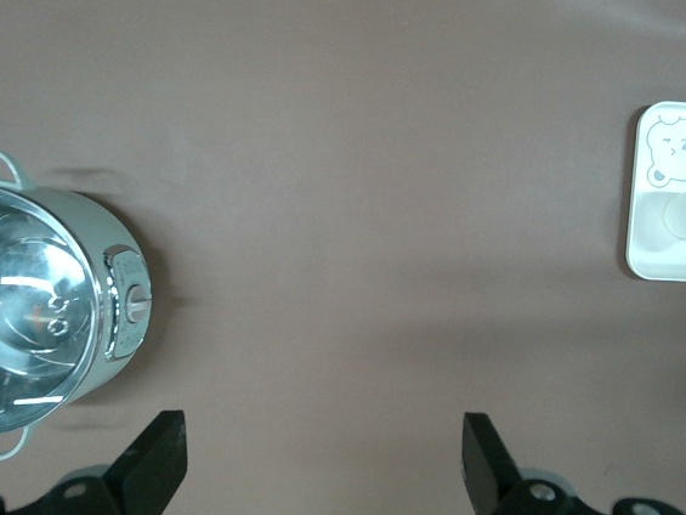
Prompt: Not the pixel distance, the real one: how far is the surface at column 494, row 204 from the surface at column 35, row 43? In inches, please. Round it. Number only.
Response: 23

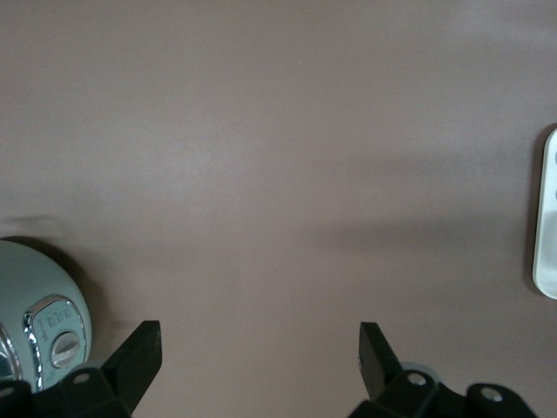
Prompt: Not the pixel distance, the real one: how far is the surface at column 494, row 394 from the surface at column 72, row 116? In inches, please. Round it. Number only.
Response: 21

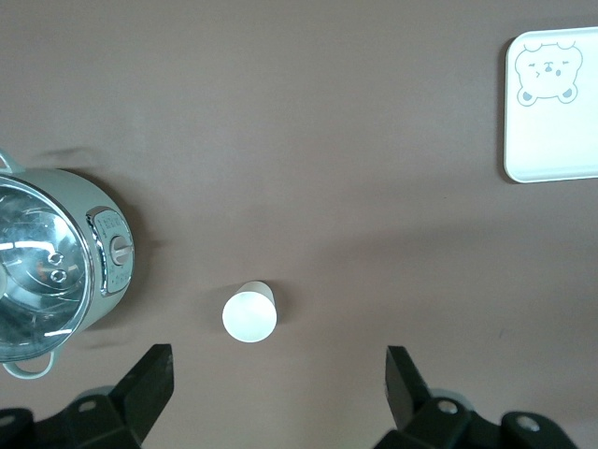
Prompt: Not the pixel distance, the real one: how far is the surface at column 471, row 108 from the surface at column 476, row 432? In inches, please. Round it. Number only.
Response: 22

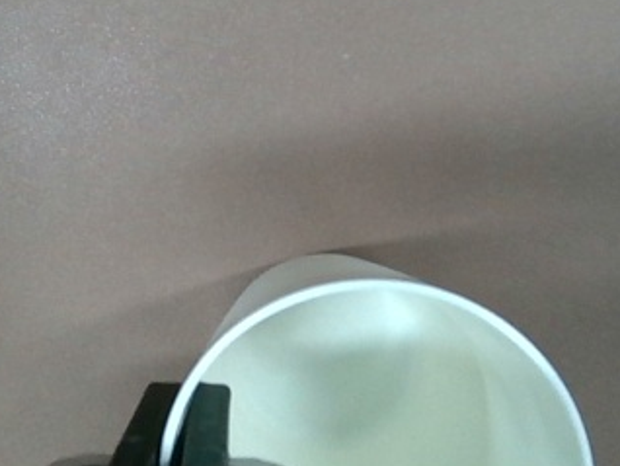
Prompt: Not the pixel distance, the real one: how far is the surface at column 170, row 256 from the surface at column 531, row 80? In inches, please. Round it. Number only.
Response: 4

